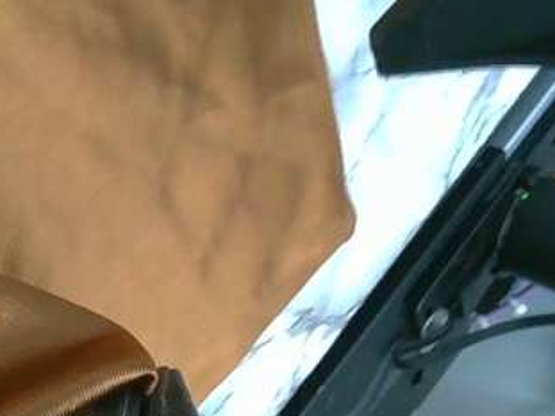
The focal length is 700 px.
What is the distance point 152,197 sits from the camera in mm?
213

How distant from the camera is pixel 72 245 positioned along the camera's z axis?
0.193 metres

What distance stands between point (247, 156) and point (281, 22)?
0.143 feet

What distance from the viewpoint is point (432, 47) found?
169 millimetres

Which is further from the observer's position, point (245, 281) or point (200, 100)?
point (245, 281)

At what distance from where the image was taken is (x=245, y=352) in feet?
0.930

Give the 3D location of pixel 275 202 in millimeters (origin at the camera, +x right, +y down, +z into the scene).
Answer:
(-1, -2, 264)

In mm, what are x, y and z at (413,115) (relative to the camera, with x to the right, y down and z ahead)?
(59, -40, 327)

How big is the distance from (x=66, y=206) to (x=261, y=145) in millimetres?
80

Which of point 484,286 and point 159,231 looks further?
point 484,286

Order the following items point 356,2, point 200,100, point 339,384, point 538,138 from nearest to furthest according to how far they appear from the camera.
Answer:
point 200,100, point 356,2, point 339,384, point 538,138

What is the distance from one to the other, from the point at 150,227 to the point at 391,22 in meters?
0.094

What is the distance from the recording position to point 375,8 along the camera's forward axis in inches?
10.85

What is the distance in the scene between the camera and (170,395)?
116 millimetres

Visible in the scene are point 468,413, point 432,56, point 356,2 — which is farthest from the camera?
point 468,413

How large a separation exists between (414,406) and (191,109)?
320 mm

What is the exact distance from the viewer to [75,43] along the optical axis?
0.573 feet

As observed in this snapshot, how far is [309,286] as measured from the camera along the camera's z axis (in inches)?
12.19

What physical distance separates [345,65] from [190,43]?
0.084 m

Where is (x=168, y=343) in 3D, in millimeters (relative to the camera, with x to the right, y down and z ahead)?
(-39, 48, 242)

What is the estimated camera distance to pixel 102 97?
18.6 centimetres

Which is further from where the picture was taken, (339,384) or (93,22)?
(339,384)

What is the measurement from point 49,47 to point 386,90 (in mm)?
165
